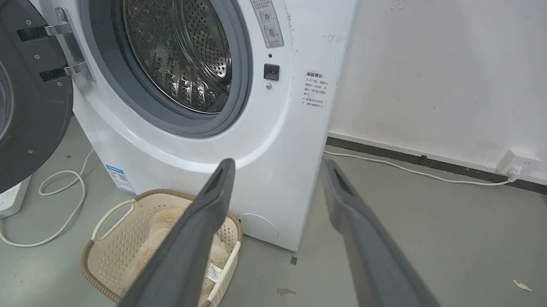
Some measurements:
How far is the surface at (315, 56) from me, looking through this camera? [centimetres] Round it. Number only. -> 27
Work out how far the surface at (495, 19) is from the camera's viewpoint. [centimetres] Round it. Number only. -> 56
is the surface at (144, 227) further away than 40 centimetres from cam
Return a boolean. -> true
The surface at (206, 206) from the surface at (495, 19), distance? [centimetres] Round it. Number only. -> 88
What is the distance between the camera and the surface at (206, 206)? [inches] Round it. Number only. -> 3
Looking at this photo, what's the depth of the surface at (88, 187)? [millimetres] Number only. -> 744
